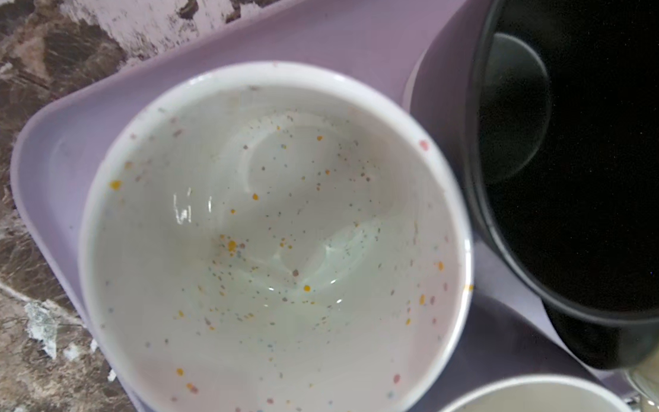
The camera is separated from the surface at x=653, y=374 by 13.1 cm.
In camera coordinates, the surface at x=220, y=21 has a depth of 17.2 cm.
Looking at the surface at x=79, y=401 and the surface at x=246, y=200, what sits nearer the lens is the surface at x=246, y=200.
